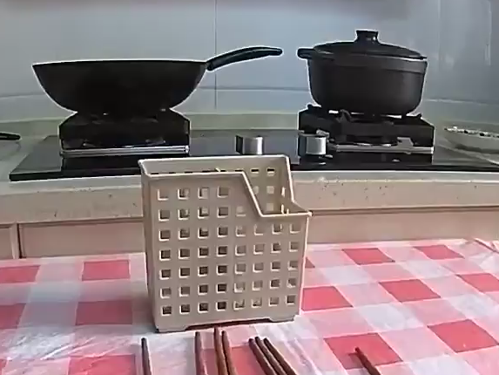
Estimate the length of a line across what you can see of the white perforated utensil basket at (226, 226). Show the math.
Real span ≈ 14.7 cm
Edge pixels: (145, 245), (306, 235)
Span in the image = sqrt((306 - 145)^2 + (245 - 235)^2) = 161 px
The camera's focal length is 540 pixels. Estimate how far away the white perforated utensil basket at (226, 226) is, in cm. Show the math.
Distance from the camera = focal length * real span / span in the image = 540 * 14.7 / 161 = 49.3 cm
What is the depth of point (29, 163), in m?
0.786
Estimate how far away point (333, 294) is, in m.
0.580
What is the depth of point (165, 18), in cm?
116.0
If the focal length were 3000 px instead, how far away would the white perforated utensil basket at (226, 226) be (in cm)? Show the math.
Distance from the camera = focal length * real span / span in the image = 3000 * 14.7 / 161 = 273.9 cm
